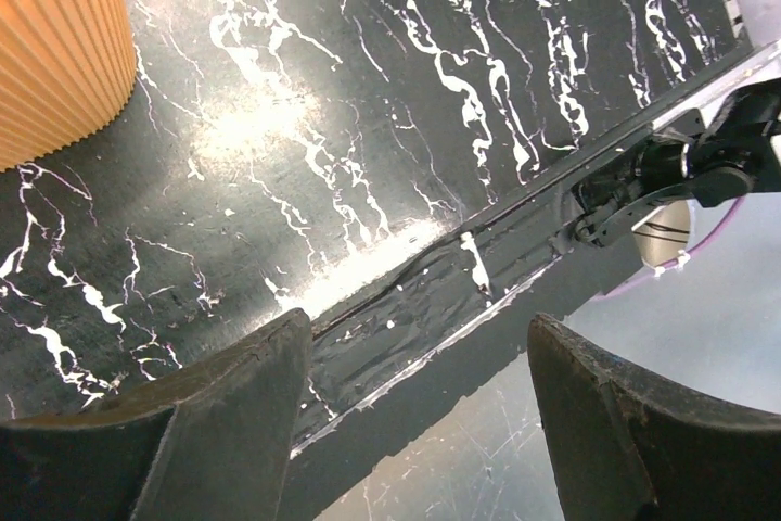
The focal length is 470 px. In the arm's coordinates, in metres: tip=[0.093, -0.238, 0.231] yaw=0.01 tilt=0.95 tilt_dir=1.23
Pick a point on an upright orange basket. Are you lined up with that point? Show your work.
Upright orange basket: pixel (39, 75)
Going straight down, the gripper lands at: (293, 288)
Offset right in the picture ≈ -0.118 m
Offset up in the picture ≈ 0.089 m
Picture right, in the arm's axes = (cos(yaw), sin(yaw)) = (cos(0.01), sin(0.01)) = (1.000, 0.010)
Picture up, in the arm's axes = (-sin(yaw), cos(yaw)) = (-0.010, 1.000)
Move = offset right × picture right + offset up × picture up = -0.118 × (1.000, 0.010) + 0.089 × (-0.010, 1.000) = (-0.119, 0.088) m
New position = tip + move = (0.093, -0.238) + (-0.119, 0.088) = (-0.026, -0.150) m
Distance to move = √((-0.119)² + 0.088²) = 0.148 m
Lined up (within 0.02 m)? 0.148 ≥ 0.02, so no
